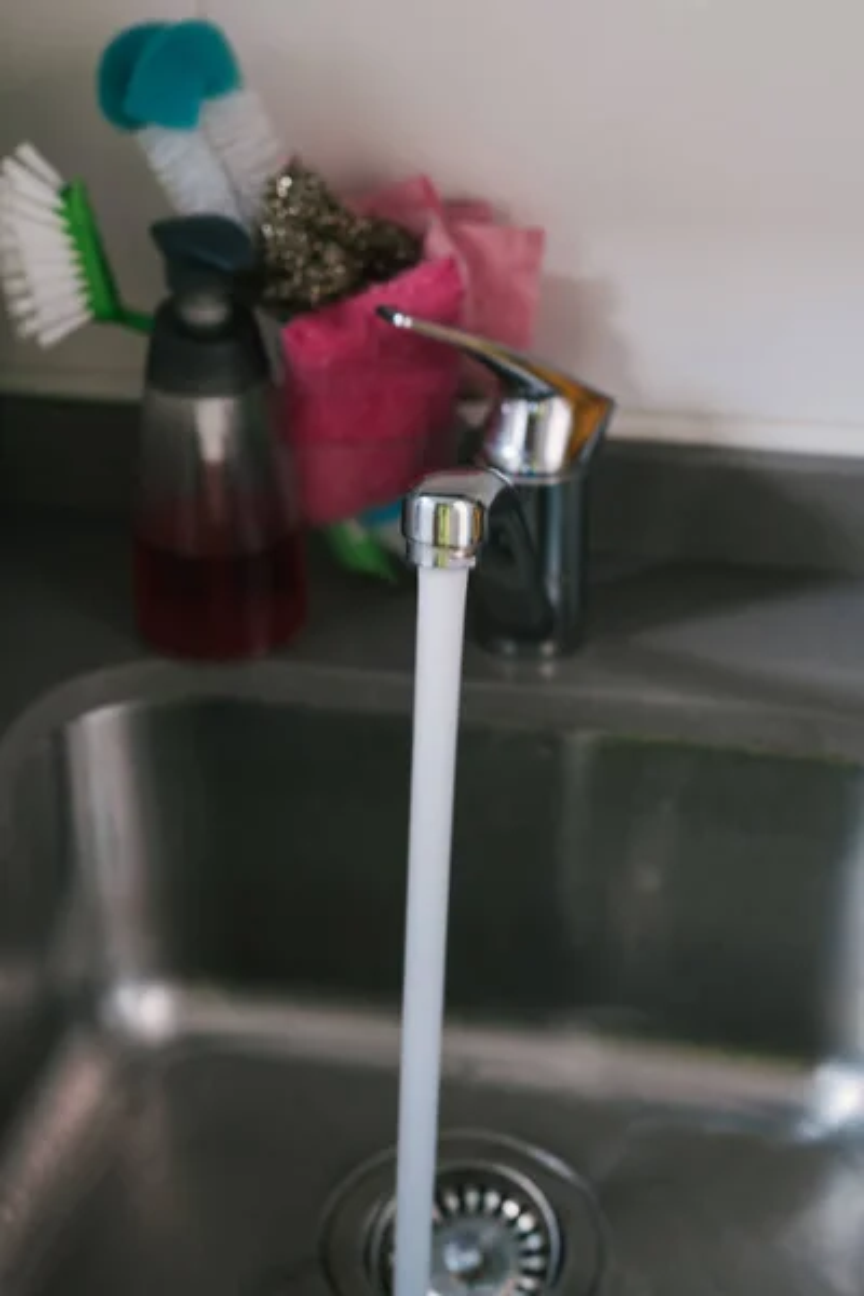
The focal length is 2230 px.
Estimate the soap dispenser bottle's real width, not how big it looks in the image.
around 6.4 cm
width check, the faucet lever handle located at (525, 405) vs 3 cm: is it wider
(Y/N)
Y
Estimate the physical length of the soap dispenser bottle from the picture.
around 19.2 cm
